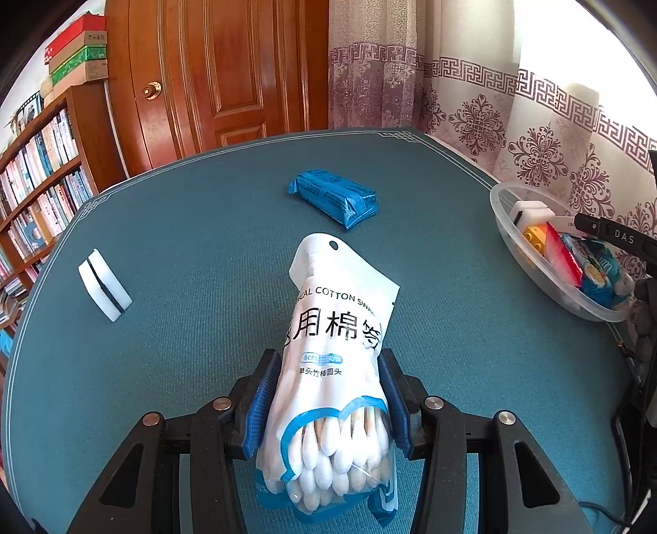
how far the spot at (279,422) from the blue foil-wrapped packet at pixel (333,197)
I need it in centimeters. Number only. 20
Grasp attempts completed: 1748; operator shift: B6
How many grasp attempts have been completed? 1748 grasp attempts
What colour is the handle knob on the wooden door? The knob is gold-coloured.
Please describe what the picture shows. A black two-jawed gripper is positioned around a bag of cotton swabs above a covered table, with a plastic container of small items to the right and a bookcase, a door and curtains in the background.
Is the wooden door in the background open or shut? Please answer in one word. Shut
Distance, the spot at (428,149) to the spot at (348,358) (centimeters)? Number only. 45
